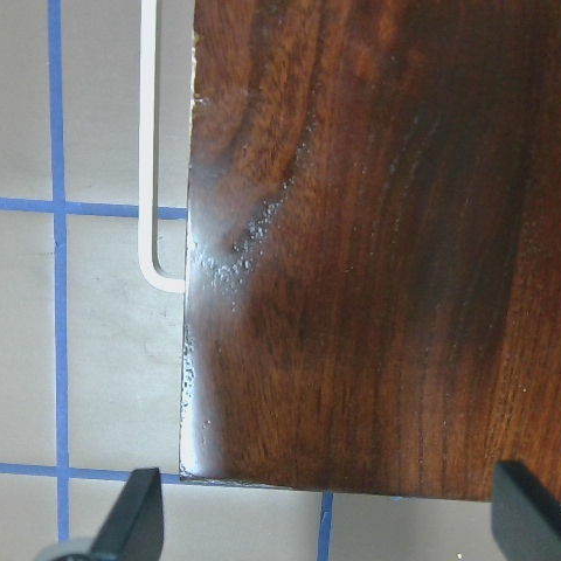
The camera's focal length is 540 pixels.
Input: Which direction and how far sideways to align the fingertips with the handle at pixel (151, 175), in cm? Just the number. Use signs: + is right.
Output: -8.8
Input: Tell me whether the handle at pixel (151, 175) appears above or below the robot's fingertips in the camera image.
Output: Above
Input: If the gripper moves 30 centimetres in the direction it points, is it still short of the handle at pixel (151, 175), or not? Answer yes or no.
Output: No
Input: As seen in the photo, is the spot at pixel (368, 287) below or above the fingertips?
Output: Above
